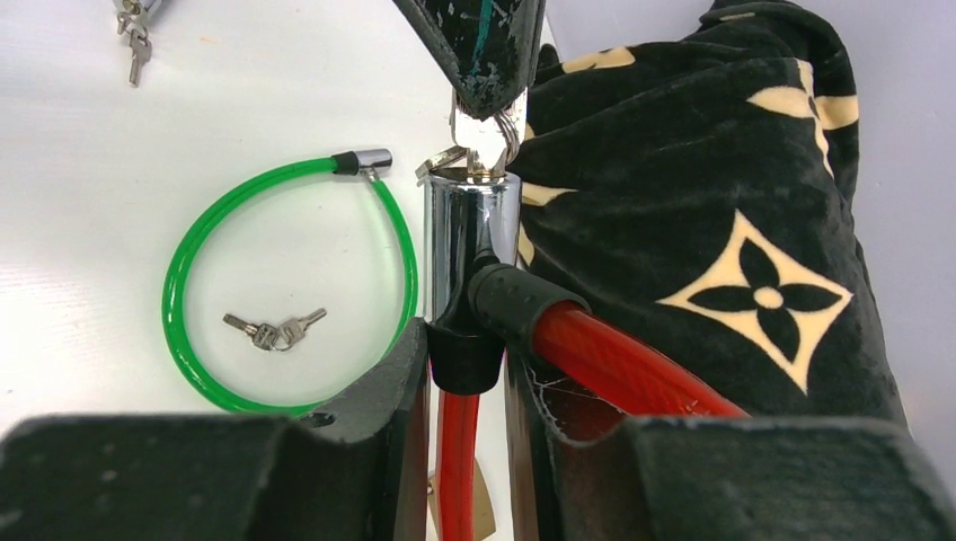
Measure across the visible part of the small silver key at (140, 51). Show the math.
Actual size ≈ 3.6 cm
Endpoints: (140, 32), (140, 78)
Size in pixels = 78 - 32 = 46 px
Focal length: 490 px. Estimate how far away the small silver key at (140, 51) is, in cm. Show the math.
Distance from the camera = focal length * actual size / size in pixels = 490 * 3.6 / 46 = 38.3 cm
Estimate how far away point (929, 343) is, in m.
0.488
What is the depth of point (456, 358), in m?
0.127
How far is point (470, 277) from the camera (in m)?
0.120
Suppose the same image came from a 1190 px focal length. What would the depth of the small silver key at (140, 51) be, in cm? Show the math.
Distance from the camera = focal length * actual size / size in pixels = 1190 * 3.6 / 46 = 93.1 cm
